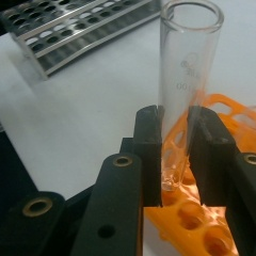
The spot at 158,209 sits 15.7 cm from the camera.
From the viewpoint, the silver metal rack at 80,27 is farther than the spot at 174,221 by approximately 21.4 cm.
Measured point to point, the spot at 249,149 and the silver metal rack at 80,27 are 30.7 cm apart.
